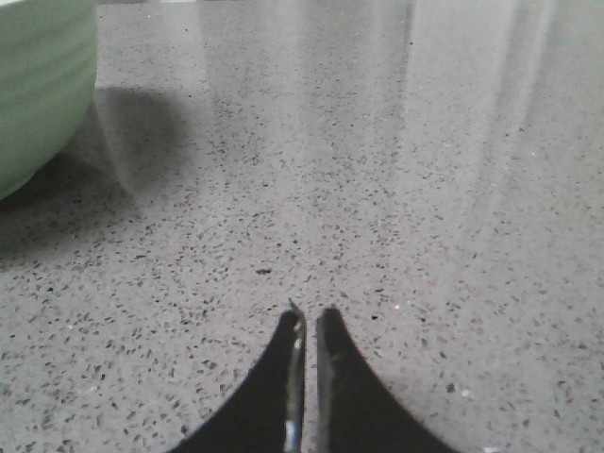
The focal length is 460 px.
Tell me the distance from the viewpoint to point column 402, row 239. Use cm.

Maybe 20.6cm.

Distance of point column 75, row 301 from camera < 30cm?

Yes.

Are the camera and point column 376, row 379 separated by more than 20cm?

No.

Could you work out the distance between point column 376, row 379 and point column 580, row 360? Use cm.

About 11.0cm apart.

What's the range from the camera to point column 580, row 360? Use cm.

I'd say 15.4cm.

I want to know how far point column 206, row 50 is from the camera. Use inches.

Close to 16.6in.

